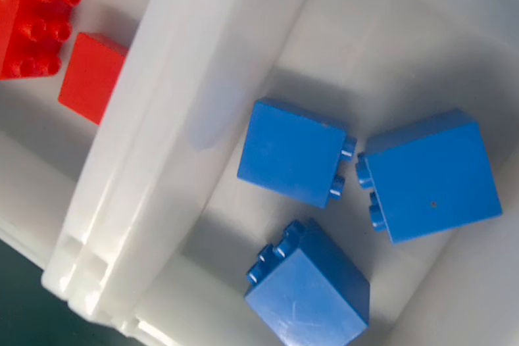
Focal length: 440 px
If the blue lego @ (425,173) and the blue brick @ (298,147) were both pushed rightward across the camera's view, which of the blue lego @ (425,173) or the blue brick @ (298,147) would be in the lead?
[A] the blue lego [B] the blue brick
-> [A] the blue lego
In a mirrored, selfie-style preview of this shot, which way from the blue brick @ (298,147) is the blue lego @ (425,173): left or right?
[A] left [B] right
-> [A] left
